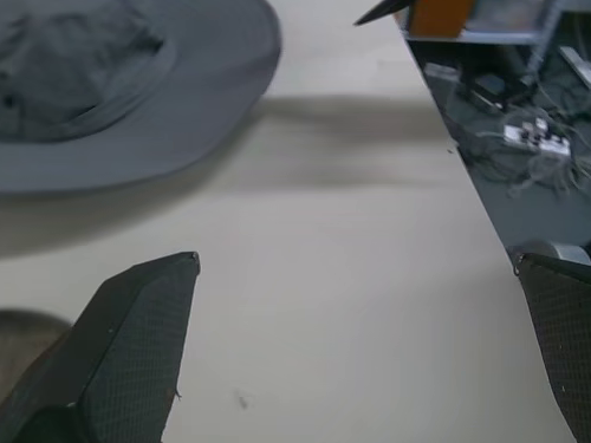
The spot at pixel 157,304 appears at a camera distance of 8 centimetres.
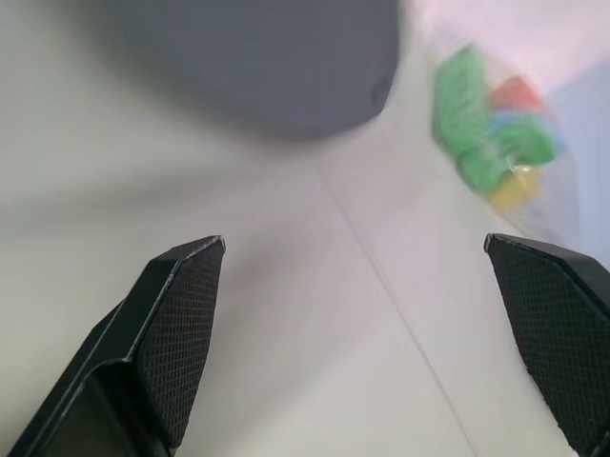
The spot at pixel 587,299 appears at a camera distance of 6 centimetres.
